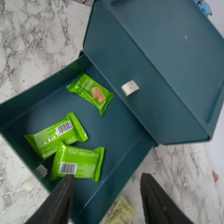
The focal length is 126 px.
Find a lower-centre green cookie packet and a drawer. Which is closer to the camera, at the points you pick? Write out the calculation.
Lower-centre green cookie packet: pixel (77, 161), depth ≈ 19.4 cm
Drawer: pixel (44, 108), depth ≈ 21.8 cm
Compare the depths: 19.4 < 21.8
Answer: lower-centre green cookie packet
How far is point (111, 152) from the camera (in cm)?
23.6
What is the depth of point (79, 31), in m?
0.400
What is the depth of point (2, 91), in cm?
26.9
